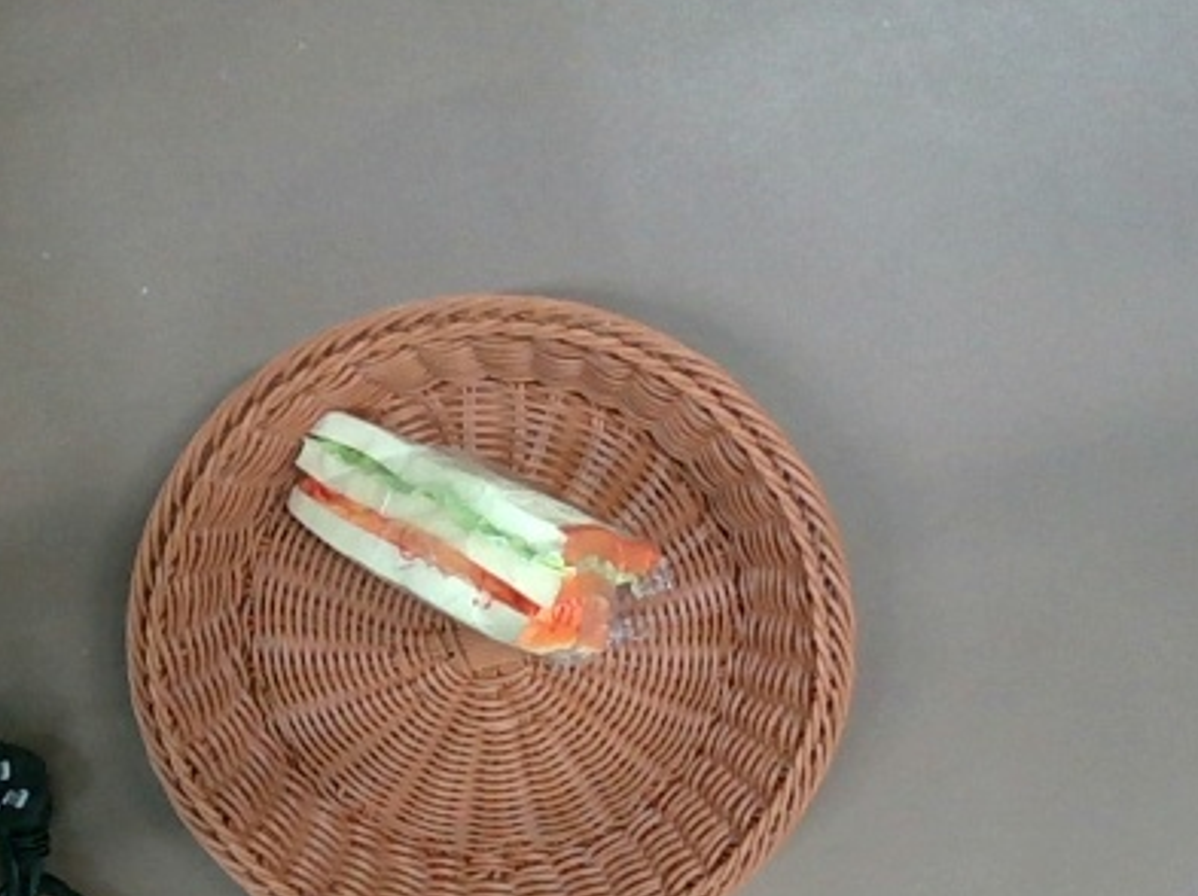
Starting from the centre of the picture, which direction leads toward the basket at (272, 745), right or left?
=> left
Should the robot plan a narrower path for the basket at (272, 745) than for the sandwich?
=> no
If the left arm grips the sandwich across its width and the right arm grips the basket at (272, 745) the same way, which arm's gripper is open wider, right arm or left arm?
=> right arm
